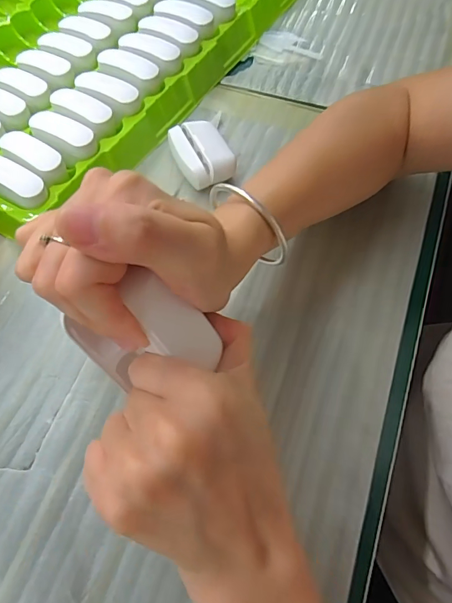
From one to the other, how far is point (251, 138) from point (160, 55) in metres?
0.11

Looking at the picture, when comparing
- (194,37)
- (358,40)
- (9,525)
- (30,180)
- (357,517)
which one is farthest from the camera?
(358,40)

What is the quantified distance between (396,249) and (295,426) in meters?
0.17

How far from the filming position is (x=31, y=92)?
32.1 centimetres

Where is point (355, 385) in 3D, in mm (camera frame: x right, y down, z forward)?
(79, 57, 275)

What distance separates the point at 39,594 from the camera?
184 millimetres

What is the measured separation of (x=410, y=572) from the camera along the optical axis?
364 mm

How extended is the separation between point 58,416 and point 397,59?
0.46 meters

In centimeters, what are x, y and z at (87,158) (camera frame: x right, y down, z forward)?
(-11.8, -11.6, 29.8)

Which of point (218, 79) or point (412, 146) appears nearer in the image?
point (412, 146)

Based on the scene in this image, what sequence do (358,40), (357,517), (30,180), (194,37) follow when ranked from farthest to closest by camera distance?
(358,40) > (194,37) > (30,180) > (357,517)

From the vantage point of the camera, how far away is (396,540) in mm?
357

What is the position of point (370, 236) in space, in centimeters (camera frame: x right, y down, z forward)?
(10.3, -4.9, 32.8)

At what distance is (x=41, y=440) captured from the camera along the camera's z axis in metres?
0.22

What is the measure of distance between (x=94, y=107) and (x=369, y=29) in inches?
12.12

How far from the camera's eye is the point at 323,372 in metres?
0.27

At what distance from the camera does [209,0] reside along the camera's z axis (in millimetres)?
391

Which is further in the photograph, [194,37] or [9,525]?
[194,37]

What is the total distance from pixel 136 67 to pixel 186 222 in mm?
278

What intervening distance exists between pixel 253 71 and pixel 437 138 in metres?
0.21

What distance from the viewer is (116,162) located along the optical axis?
0.31 metres

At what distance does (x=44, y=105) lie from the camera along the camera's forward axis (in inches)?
12.68
